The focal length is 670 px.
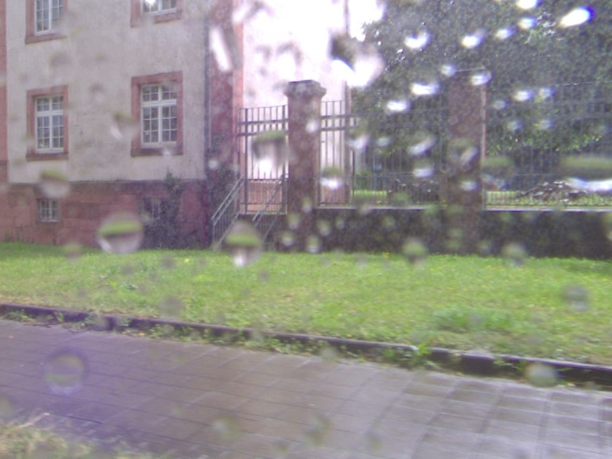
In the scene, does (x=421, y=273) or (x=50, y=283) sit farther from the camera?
(x=421, y=273)

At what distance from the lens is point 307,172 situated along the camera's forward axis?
15489mm

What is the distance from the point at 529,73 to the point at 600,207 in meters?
17.5

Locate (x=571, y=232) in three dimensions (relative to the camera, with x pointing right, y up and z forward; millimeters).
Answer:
(4831, -35, 13757)

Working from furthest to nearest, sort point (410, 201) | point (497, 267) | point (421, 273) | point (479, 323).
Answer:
point (410, 201) > point (497, 267) > point (421, 273) > point (479, 323)

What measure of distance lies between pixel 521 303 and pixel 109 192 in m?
12.4

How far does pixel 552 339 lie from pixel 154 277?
534 centimetres

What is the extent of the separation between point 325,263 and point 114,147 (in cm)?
843

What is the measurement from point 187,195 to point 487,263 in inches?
309

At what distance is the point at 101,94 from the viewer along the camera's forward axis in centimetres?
1750

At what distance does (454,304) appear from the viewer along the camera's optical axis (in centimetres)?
776

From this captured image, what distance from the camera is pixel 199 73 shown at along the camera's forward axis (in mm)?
16454

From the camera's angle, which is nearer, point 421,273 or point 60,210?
point 421,273

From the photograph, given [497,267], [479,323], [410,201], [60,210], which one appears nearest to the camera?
[479,323]

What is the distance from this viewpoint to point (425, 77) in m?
29.8

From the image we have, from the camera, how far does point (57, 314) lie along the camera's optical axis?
23.4 ft

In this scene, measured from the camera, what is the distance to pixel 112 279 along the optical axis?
927cm

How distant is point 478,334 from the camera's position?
249 inches

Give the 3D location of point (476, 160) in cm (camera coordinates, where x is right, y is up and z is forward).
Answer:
(330, 135, 1426)

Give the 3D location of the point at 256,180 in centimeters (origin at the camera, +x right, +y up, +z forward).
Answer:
(-120, 115, 1630)

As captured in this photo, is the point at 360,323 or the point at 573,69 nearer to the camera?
the point at 360,323

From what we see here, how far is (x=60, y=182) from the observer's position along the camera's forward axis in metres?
18.1

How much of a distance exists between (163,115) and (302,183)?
4.34m
